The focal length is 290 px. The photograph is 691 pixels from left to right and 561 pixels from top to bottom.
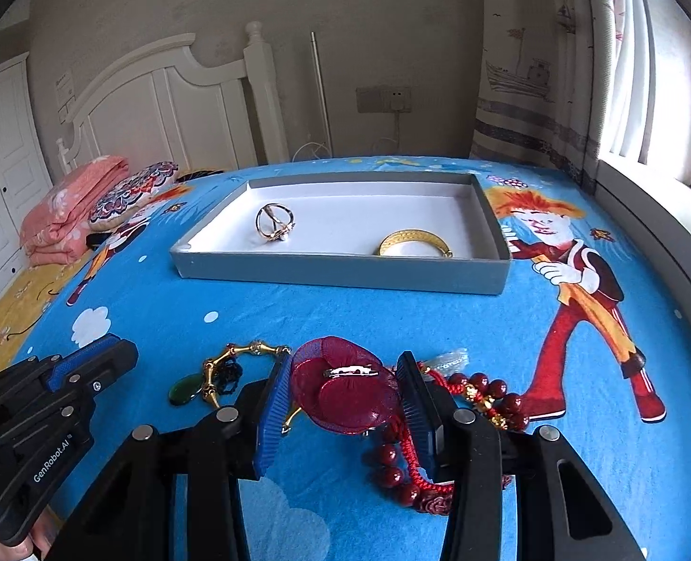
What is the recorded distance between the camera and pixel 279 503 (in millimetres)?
110

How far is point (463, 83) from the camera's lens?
2.325ft

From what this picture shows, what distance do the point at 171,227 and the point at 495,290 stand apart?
1.357 ft

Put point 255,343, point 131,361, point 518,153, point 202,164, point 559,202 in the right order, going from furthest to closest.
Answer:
point 202,164 > point 518,153 > point 559,202 > point 255,343 > point 131,361

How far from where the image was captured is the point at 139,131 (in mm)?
922

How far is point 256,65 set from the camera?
718mm

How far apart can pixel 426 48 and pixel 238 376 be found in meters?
0.973

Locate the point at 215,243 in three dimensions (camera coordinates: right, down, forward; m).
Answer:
(-0.144, -0.042, 0.299)

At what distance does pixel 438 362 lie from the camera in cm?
14.3

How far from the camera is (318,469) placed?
123 millimetres

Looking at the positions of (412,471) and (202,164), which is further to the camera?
(202,164)

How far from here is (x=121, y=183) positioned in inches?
30.61

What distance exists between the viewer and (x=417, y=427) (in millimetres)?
79

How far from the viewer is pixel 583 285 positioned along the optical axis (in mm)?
190

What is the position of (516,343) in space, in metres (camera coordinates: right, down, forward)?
(0.111, 0.040, 0.163)

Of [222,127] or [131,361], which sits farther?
[222,127]

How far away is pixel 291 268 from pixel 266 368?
3.13 inches

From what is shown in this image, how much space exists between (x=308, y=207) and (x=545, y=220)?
0.280 metres

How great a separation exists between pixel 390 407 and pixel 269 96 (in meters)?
0.984

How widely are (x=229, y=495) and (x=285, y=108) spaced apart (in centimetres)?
106.1

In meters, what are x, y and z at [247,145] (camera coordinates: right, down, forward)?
(-0.353, -0.494, 0.940)

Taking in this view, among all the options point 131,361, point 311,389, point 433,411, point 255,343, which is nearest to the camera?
point 433,411

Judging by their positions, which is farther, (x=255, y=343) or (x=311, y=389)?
(x=255, y=343)
